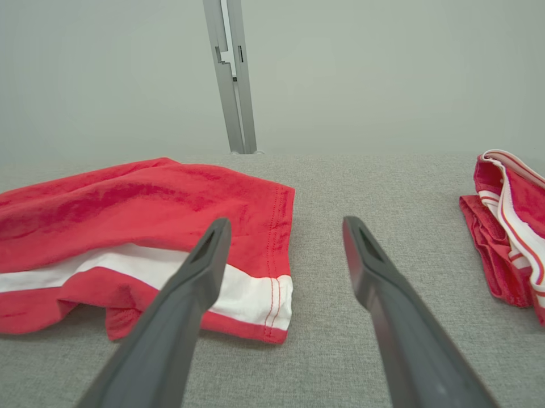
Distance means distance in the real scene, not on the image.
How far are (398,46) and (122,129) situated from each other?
2.457 feet

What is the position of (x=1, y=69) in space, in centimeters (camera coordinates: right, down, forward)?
(-75.0, -37.3, 74.2)

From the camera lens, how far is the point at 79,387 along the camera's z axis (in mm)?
185

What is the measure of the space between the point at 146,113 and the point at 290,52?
1.369ft

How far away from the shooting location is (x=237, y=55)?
2.159 ft

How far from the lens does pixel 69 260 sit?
214 millimetres

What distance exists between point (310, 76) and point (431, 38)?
0.268m

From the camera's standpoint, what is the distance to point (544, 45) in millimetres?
559

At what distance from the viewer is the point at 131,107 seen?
2.499 ft

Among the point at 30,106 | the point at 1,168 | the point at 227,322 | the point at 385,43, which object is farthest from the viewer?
the point at 30,106

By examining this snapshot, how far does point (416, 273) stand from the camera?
0.236 meters

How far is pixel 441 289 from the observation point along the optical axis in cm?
22.1

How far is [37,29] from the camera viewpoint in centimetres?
67.2

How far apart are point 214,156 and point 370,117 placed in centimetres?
42.9

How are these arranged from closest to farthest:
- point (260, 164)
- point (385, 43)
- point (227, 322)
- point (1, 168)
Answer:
point (227, 322), point (260, 164), point (1, 168), point (385, 43)

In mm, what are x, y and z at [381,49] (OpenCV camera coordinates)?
(242, -344, 610)

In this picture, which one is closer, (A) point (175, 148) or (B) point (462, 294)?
(B) point (462, 294)

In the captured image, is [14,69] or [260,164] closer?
[260,164]

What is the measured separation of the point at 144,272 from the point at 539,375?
270mm

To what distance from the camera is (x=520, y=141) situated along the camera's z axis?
682 millimetres

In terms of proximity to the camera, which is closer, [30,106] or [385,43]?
[385,43]

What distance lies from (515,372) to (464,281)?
0.230 ft

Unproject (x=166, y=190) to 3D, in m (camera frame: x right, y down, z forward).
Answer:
(-0.090, -0.012, 0.240)
